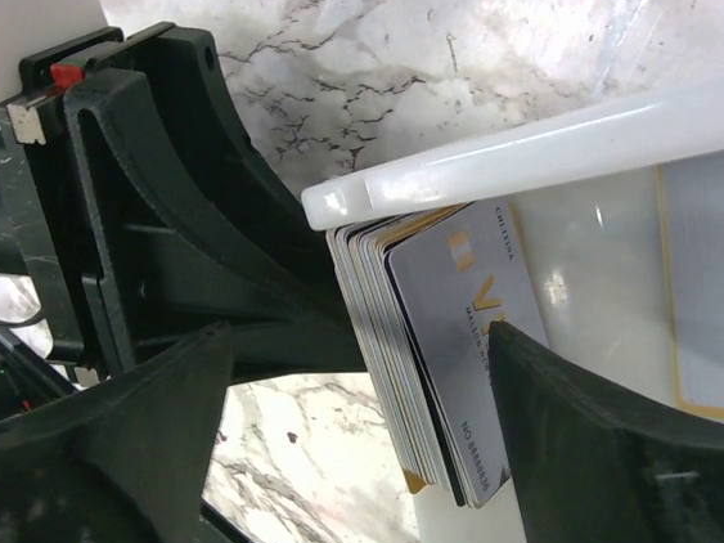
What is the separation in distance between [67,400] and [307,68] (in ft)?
0.509

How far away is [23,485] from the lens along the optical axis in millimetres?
63

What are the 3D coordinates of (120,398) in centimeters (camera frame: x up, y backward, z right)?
(-2.2, -9.0, -4.3)

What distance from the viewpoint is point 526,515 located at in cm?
10.9

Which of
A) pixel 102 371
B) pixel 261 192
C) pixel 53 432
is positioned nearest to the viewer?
pixel 53 432

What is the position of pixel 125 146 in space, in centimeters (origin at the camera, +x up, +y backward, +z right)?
(3.0, -12.0, -5.6)

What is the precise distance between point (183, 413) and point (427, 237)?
0.249 ft

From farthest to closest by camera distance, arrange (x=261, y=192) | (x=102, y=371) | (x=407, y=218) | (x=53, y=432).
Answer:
(x=261, y=192)
(x=102, y=371)
(x=407, y=218)
(x=53, y=432)

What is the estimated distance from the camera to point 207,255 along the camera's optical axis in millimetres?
143

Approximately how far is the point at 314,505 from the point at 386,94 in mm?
252

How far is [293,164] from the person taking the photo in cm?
22.5

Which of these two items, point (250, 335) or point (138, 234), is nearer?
point (138, 234)

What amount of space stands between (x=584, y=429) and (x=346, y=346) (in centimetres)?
10.4

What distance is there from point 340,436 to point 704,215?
20.5cm

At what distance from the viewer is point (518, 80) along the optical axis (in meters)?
0.155

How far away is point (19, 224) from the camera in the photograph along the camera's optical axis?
13.6 cm

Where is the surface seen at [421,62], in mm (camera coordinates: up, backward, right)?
(72, -173, 21)

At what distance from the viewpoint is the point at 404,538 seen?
10.79 inches

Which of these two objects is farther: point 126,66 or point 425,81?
point 425,81

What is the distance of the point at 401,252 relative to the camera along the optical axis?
135 millimetres

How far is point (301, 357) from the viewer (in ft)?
0.577

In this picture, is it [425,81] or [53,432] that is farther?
[425,81]
